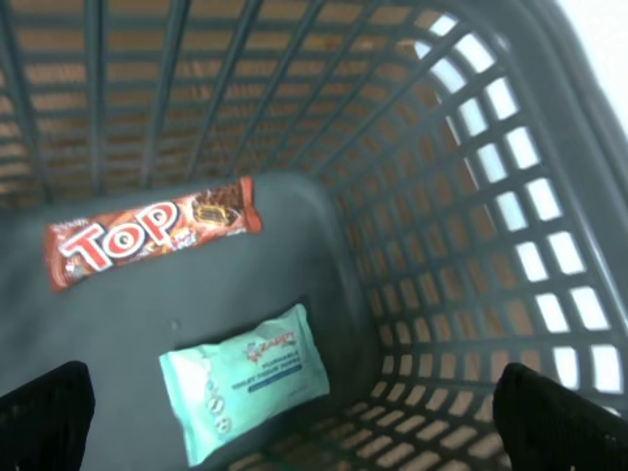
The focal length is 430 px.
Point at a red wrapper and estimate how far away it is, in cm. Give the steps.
Location: (92, 244)
Opposite edges: (46, 260), (254, 209)
Size in pixels = sqrt((254 - 46)^2 + (260 - 209)^2) = 214 px
True size: about 17.4 cm
Depth = focal length * true size / size in pixels = 430 * 17.4 / 214 = 35.0 cm
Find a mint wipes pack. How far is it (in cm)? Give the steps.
Location: (240, 380)
Opposite edges: (175, 411), (319, 357)
Size in pixels = sqrt((319 - 175)^2 + (411 - 357)^2) = 154 px
True size: about 12.5 cm
Depth = focal length * true size / size in pixels = 430 * 12.5 / 154 = 34.9 cm
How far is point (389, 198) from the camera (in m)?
0.364
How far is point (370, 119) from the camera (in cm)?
34.0
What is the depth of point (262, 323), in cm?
35.9
